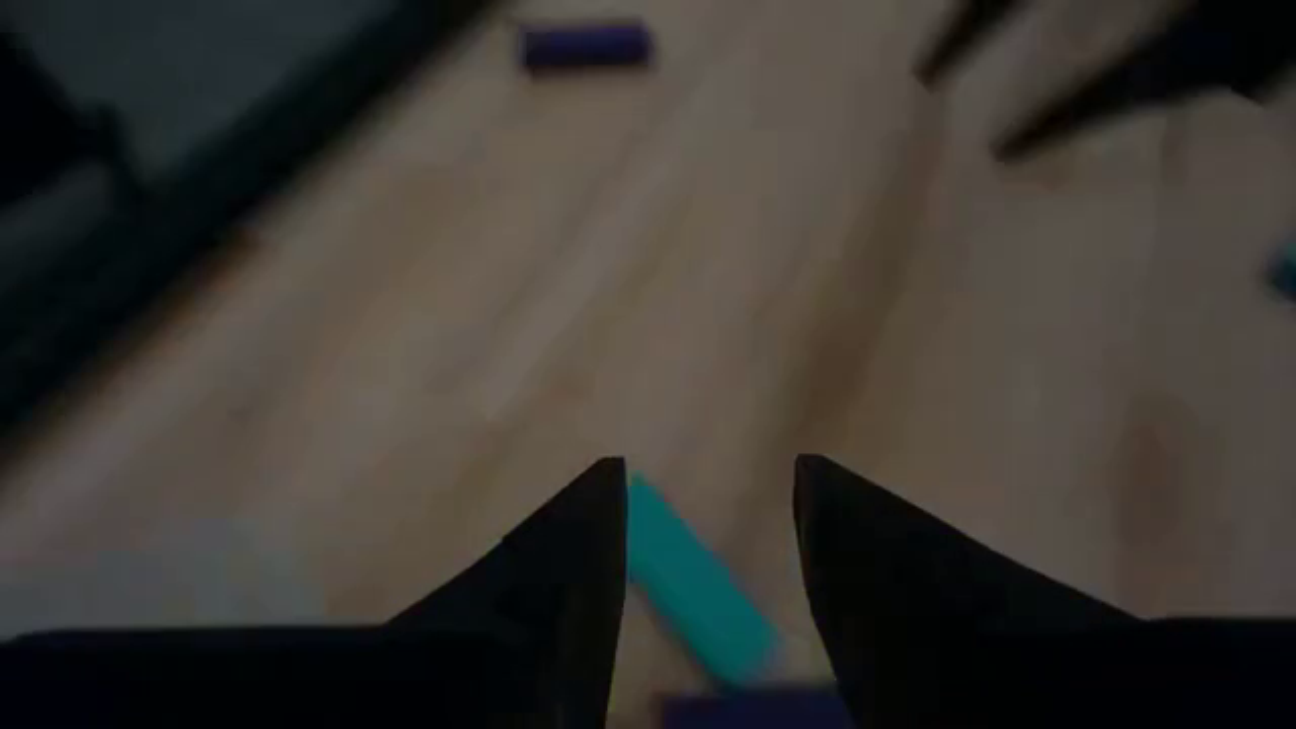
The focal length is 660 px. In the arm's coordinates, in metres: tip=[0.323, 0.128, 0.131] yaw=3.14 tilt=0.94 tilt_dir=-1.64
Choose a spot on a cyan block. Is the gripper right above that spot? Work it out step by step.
Cyan block: pixel (689, 588)
Going straight down, the gripper lands at: (653, 646)
Offset right in the image ~ 0.010 m
Offset up in the image ~ 0.015 m
Image right, in the arm's axes = (cos(yaw), sin(yaw)) = (cos(3.14), sin(3.14)) = (-1.000, 0.002)
Image up, in the arm's axes = (-sin(yaw), cos(yaw)) = (-0.002, -1.000)
Move = offset right * image right + offset up * image up = 0.010 * (-1.000, 0.002) + 0.015 * (-0.002, -1.000) = (-0.010, -0.015) m
Target = tip + move = (0.323, 0.128) + (-0.010, -0.015) = (0.313, 0.113) m
Distance to move = sqrt((-0.010)**2 + (-0.015)**2) = 0.018 m
Lined up (within 0.02 m)? 0.018 < 0.02, so yes
